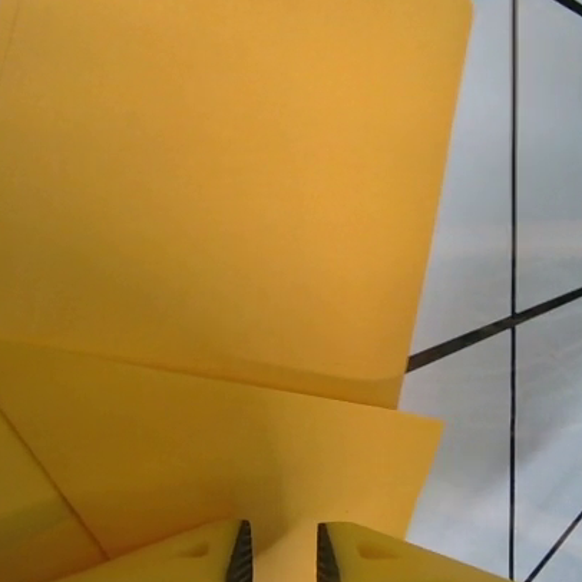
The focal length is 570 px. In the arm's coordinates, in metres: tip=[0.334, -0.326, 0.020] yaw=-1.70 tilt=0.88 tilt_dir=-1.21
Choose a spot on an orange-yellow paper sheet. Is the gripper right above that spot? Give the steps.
Orange-yellow paper sheet: pixel (179, 273)
Where the gripper would land: (244, 529)
Offset right in the picture ≈ -0.013 m
Offset up in the picture ≈ 0.045 m
Picture right, in the arm's axes = (cos(yaw), sin(yaw)) = (cos(-1.70), sin(-1.70)) = (-0.129, -0.992)
Picture up, in the arm's axes = (-sin(yaw), cos(yaw)) = (0.992, -0.129)
Move = offset right × picture right + offset up × picture up = -0.013 × (-0.129, -0.992) + 0.045 × (0.992, -0.129) = (0.046, 0.007) m
Goal = tip + move = (0.334, -0.326) + (0.046, 0.007) = (0.380, -0.319) m
Length of the move = √(0.046² + 0.007²) = 0.047 m
Lined up (within 0.02 m)? 0.047 ≥ 0.02, so no
